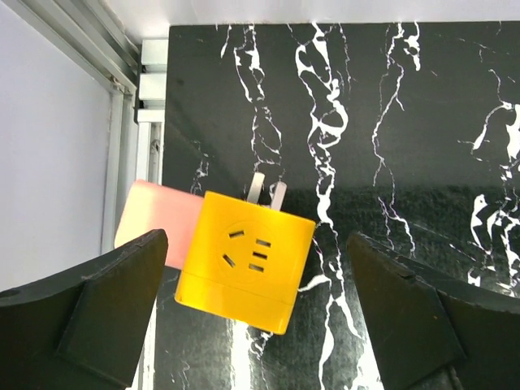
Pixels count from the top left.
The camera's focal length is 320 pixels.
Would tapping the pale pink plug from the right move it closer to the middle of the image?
No.
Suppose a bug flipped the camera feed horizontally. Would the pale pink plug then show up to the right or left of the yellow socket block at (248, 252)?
Right.
